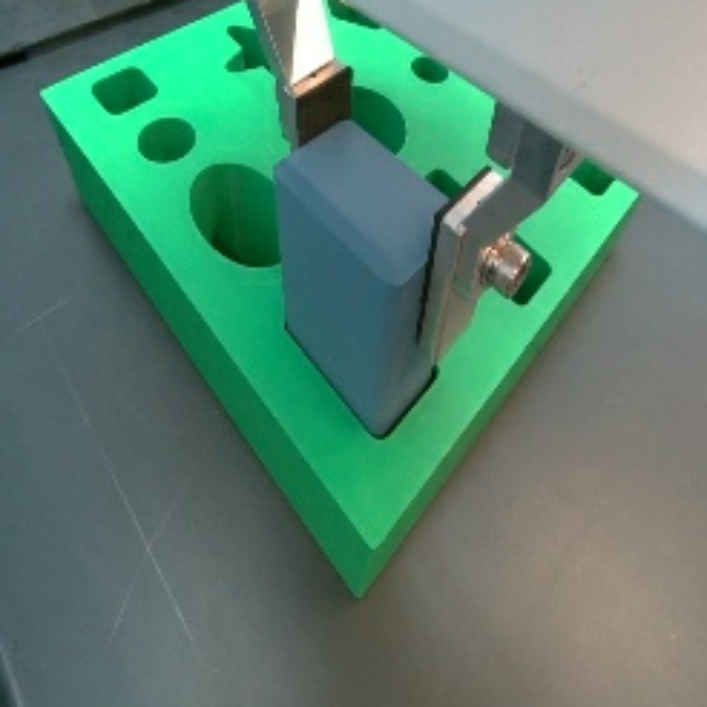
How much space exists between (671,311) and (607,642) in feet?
0.521

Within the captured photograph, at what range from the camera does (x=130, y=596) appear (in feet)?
0.541

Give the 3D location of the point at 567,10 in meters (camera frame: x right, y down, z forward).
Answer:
(0.029, -0.035, 0.062)

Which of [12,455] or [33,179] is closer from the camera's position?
[12,455]

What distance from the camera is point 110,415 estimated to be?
0.197 metres

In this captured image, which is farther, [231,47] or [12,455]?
[231,47]

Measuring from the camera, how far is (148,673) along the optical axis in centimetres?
15.5

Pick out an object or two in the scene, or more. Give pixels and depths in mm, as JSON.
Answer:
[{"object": "blue-grey block", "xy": [357, 274], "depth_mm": 121}]

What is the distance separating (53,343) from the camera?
211mm

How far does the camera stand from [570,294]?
0.207m

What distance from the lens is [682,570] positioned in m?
0.191

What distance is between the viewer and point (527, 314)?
18.1 centimetres

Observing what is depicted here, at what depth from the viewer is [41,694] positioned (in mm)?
149

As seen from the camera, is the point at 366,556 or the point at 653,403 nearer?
the point at 366,556

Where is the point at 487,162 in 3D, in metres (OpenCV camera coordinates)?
(0.066, -0.071, 0.223)

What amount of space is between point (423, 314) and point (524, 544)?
4.23 inches

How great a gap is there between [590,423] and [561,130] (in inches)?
7.14

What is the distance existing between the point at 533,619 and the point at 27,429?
218 millimetres
